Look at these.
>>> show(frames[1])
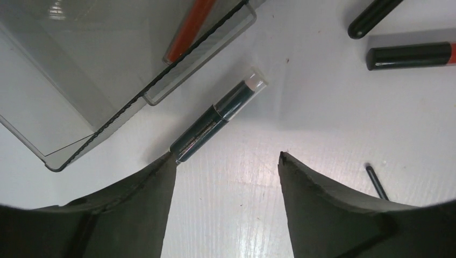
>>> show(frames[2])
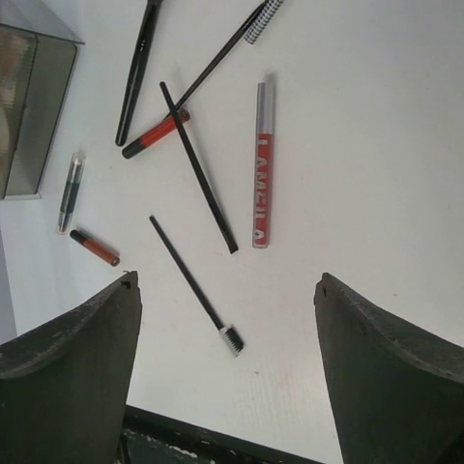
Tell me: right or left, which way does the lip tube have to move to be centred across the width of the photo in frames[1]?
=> left
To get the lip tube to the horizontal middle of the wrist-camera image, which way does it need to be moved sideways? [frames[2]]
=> right
